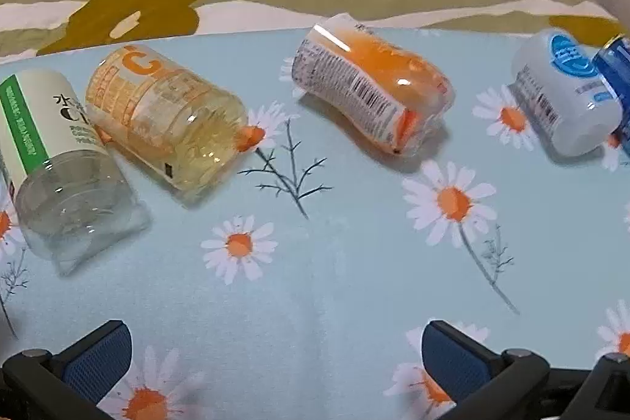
> Would moving the orange-wrapped cup at x=373, y=86 rightward in the camera view bring it horizontally closer to the green-and-white cup at x=53, y=160?
No
> Seen from the camera, does reaching the yellow cup at x=163, y=117 from its left put the hand between the orange-wrapped cup at x=373, y=86 and the yellow cup at x=163, y=117?
No
> Would shifting the green-and-white cup at x=53, y=160 a little to the left in the picture bring it closer to the yellow cup at x=163, y=117 there?
No
> If this photo were rotated a quarter turn clockwise, which part would the white cup at x=563, y=99 end up in, bottom or top?
Bottom
